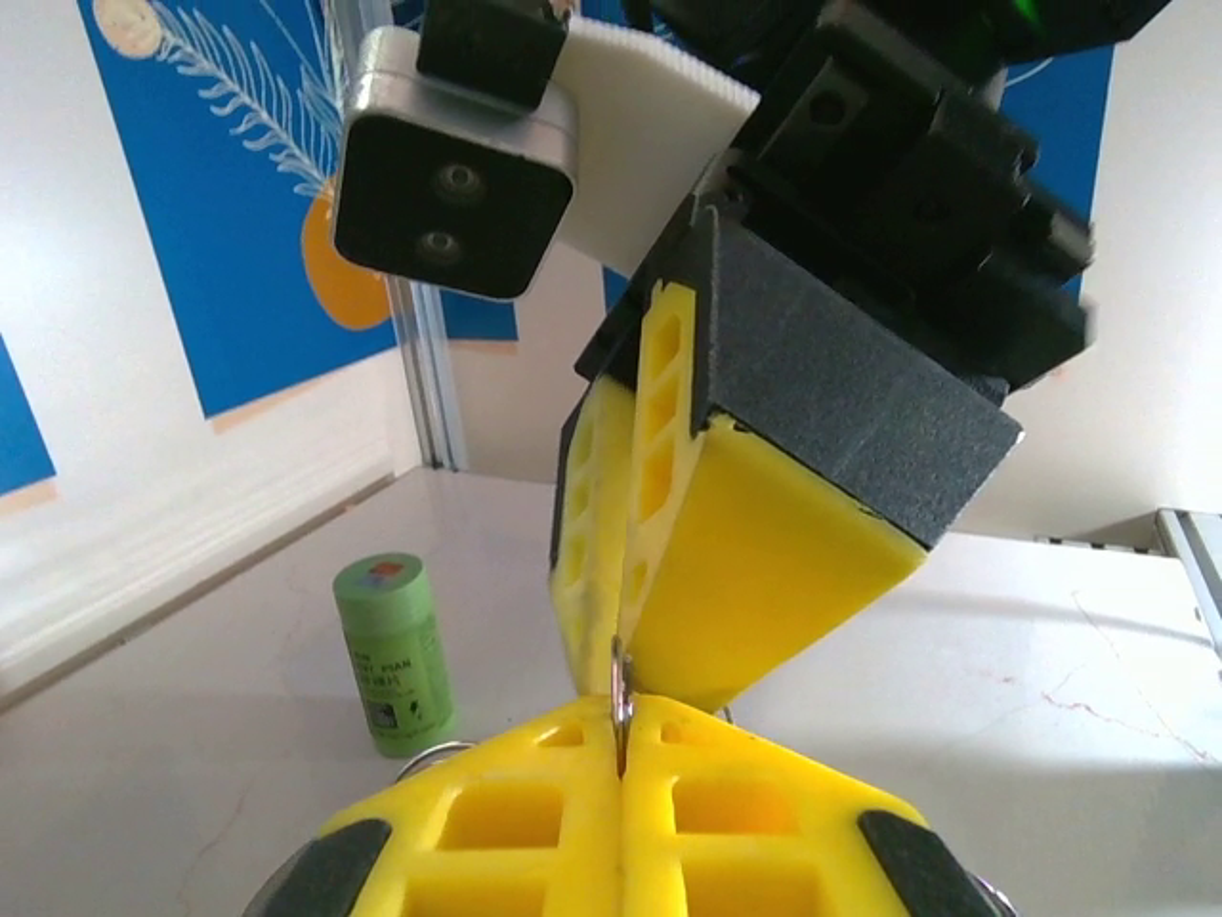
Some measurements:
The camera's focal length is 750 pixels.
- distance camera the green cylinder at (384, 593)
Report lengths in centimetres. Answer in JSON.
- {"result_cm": 39.0}
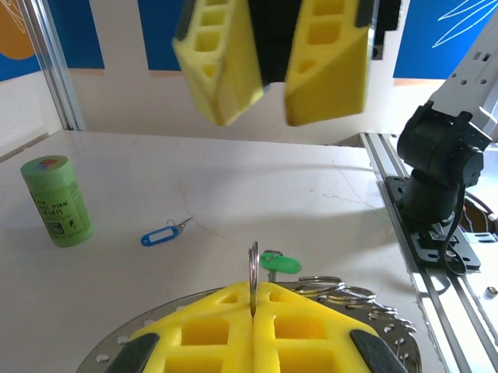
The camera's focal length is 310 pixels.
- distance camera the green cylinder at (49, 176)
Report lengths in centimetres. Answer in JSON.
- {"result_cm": 33.8}
